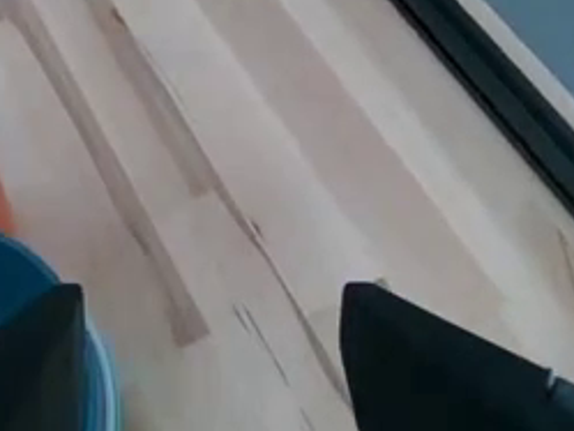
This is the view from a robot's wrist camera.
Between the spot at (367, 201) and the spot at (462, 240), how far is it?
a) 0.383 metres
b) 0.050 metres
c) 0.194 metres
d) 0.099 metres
b
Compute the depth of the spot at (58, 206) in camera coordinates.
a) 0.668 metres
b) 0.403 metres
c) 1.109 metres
b
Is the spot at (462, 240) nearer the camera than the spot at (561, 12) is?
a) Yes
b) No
a
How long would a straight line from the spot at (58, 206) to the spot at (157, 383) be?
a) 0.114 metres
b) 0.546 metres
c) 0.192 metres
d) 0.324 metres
a
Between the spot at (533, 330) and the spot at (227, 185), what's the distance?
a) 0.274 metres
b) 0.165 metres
b
